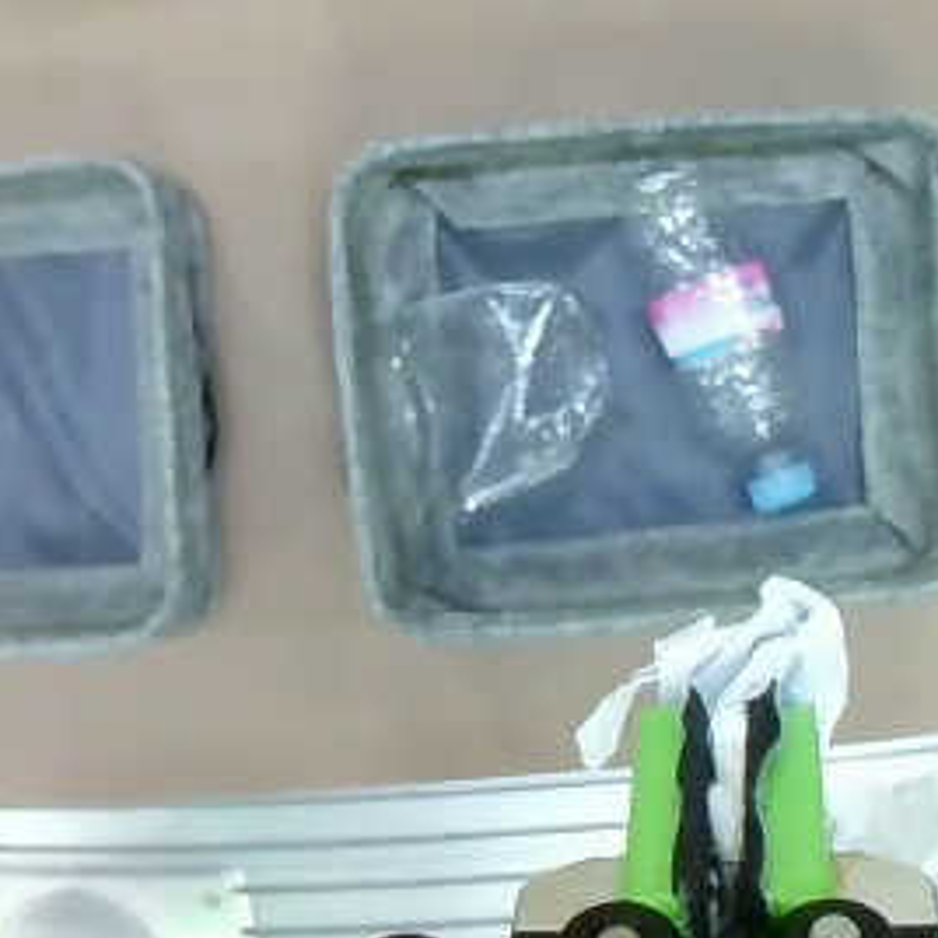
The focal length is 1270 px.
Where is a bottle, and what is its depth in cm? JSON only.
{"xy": [715, 309], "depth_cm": 57.7}
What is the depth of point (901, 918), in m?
0.115
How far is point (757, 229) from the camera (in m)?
0.624
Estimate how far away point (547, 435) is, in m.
0.579
